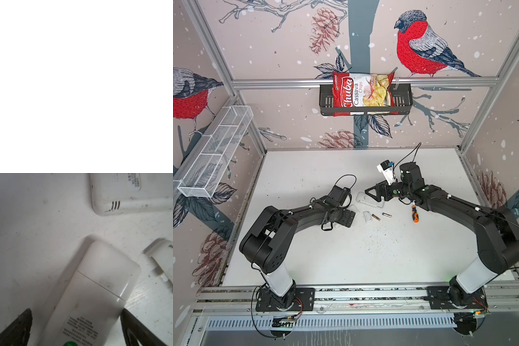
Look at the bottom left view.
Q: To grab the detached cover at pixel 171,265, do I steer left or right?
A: right
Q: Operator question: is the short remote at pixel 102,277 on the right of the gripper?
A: Yes.
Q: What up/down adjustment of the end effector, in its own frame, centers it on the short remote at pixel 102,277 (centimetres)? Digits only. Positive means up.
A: +3.4
